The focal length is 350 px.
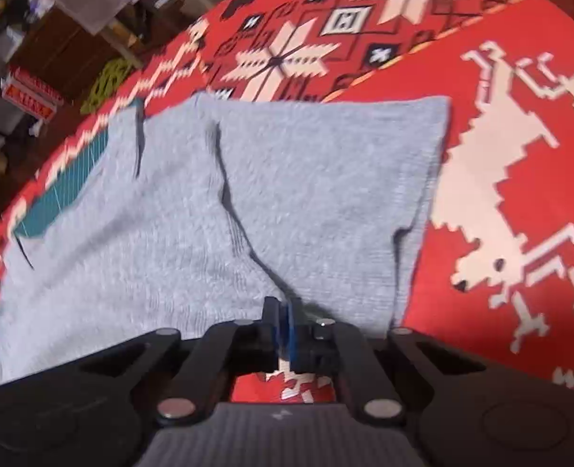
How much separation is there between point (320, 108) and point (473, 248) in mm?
125

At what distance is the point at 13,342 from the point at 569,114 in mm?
542

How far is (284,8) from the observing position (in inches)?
10.57

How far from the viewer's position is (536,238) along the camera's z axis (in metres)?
0.137

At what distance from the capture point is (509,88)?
161 millimetres

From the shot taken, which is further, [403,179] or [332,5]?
[332,5]

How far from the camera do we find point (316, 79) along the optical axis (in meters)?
0.226

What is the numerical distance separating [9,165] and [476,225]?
282.3 centimetres

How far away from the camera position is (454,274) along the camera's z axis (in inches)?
6.02

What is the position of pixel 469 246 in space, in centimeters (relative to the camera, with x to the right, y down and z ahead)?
(8.8, 0.7, 15.3)

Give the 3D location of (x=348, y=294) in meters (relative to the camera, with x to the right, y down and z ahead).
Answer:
(0.030, 0.029, 0.167)

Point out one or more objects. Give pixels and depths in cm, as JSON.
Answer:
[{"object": "red patterned tablecloth", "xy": [530, 194], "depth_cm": 14.4}]

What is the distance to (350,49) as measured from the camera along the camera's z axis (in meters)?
0.221

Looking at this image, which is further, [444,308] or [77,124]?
[77,124]

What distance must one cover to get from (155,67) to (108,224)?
0.624ft

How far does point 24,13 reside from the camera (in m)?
1.153

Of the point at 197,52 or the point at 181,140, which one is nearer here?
the point at 181,140

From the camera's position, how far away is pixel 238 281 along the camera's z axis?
198 millimetres
